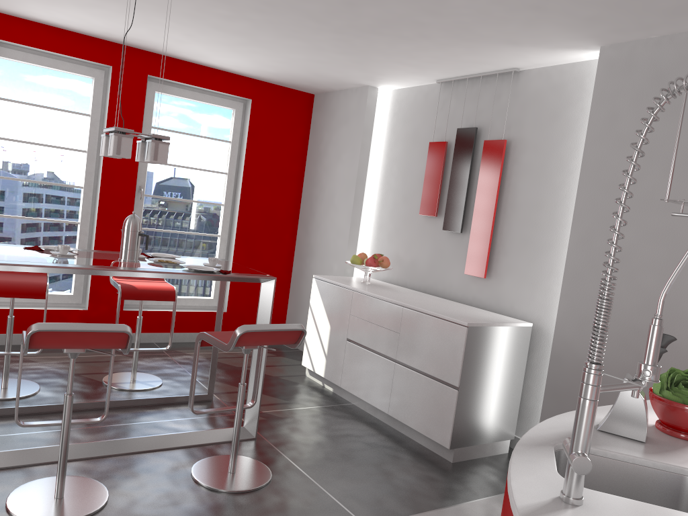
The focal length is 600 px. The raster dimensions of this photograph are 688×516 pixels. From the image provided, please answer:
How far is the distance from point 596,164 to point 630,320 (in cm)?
91

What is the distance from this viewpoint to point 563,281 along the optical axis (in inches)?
142

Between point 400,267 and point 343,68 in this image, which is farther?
point 400,267

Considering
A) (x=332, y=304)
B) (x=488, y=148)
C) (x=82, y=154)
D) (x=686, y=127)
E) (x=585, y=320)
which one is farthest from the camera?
(x=82, y=154)

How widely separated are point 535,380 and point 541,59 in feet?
6.95

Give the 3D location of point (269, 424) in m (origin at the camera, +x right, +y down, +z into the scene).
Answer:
(-0.49, 1.09, 3.90)

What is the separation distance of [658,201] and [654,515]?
2273 millimetres

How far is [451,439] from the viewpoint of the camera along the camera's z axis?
364 centimetres

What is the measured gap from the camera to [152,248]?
5572 mm

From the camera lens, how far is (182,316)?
18.7 ft

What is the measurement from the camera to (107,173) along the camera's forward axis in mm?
5139

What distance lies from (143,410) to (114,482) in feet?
3.28

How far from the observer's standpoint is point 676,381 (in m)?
1.94

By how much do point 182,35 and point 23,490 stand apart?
3.30 metres

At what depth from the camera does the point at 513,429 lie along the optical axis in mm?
3964

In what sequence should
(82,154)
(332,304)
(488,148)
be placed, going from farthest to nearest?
(82,154) → (332,304) → (488,148)

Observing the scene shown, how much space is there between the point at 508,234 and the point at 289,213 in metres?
2.63

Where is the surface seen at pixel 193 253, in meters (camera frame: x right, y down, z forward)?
(-1.46, -0.04, 5.80)

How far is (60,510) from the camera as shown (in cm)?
256

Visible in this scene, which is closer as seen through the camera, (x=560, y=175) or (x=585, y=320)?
(x=585, y=320)

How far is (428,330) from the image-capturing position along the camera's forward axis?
12.6 feet

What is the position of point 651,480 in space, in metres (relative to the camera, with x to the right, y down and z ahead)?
(0.84, 0.61, 1.63)

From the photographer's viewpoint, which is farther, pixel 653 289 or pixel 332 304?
pixel 332 304
